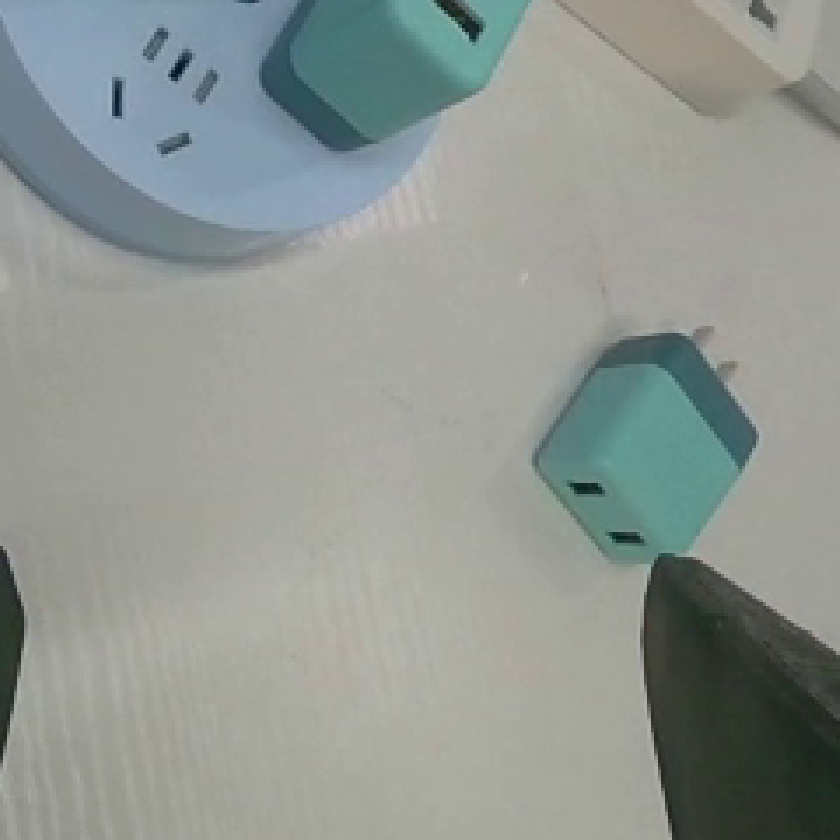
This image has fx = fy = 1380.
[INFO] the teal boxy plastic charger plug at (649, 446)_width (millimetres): 44
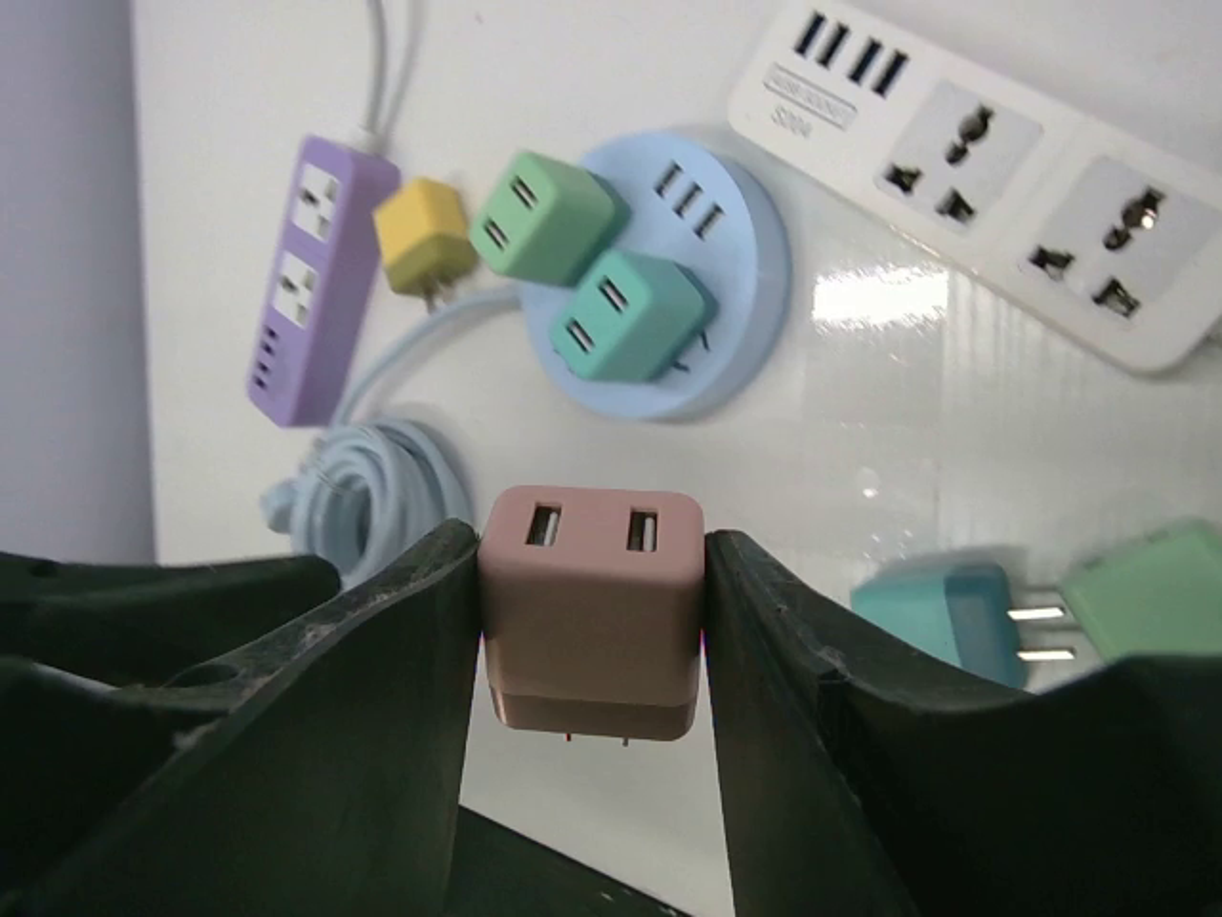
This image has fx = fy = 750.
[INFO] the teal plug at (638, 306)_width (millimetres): 50
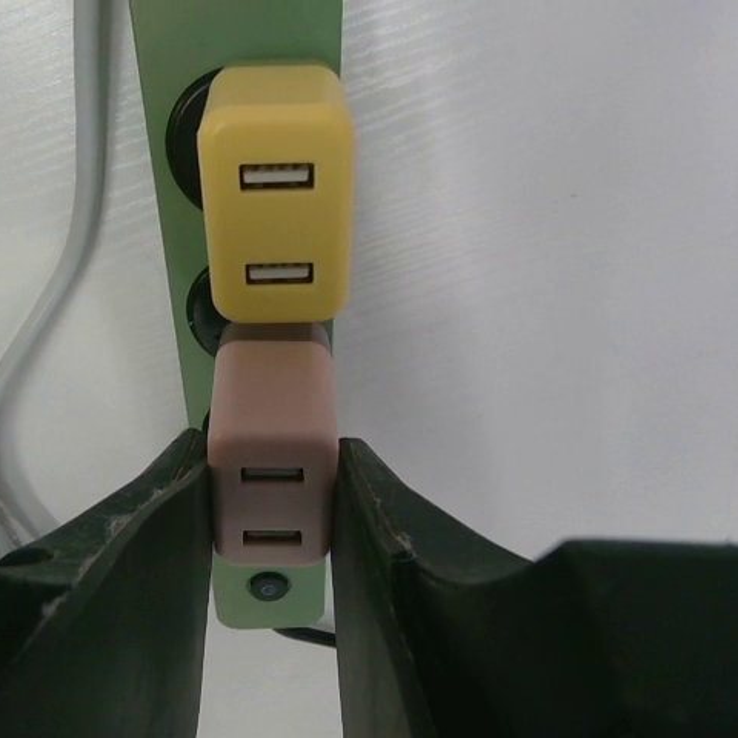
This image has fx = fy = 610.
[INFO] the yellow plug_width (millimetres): 25
